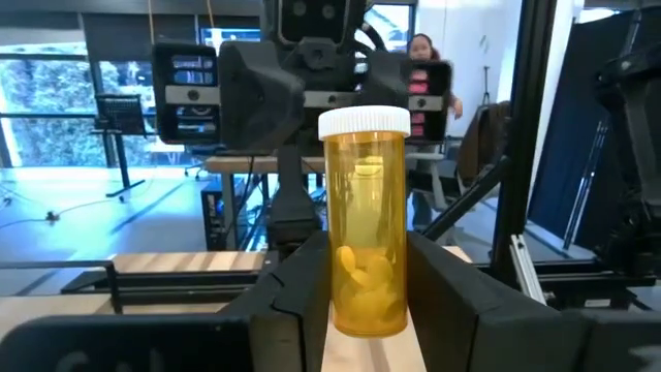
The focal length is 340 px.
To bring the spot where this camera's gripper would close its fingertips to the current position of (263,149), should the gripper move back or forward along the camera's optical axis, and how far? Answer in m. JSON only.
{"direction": "forward", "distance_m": 0.062}

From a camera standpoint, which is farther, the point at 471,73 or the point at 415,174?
the point at 471,73

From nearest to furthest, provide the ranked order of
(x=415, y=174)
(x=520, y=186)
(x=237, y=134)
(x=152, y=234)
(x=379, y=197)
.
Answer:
(x=379, y=197) → (x=237, y=134) → (x=520, y=186) → (x=415, y=174) → (x=152, y=234)

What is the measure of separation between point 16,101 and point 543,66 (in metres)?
5.330

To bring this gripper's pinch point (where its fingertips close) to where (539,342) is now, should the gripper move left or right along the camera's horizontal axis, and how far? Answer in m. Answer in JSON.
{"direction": "right", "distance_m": 0.017}

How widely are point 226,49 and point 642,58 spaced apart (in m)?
0.646

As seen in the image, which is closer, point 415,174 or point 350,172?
point 350,172

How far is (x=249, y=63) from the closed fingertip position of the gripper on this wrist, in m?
0.110

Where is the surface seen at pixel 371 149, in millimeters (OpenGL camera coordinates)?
(10, 11, -93)

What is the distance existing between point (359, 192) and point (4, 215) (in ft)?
13.766

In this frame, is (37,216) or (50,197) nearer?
(37,216)

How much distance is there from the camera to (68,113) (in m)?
3.924

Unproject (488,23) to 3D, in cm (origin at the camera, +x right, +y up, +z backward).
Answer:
(183.7, 197.9, -395.5)

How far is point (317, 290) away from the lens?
7.4 centimetres

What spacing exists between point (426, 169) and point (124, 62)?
11.976 ft

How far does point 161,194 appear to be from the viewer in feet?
12.228

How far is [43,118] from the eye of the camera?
155.05 inches

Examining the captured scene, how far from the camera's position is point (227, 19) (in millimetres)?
3831

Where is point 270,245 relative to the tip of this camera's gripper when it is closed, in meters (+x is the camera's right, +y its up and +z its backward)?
(-0.113, -0.072, -0.430)

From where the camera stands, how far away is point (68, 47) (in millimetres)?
3779

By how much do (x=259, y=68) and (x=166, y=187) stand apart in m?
4.308

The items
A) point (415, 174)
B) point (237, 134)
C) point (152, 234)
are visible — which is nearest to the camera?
point (237, 134)

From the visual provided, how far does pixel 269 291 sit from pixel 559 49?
3718 millimetres

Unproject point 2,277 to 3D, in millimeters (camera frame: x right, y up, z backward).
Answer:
(-2088, -556, -2091)

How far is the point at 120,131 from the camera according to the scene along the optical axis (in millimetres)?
3575

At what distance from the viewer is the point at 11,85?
3.831 metres

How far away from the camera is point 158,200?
3.532 meters
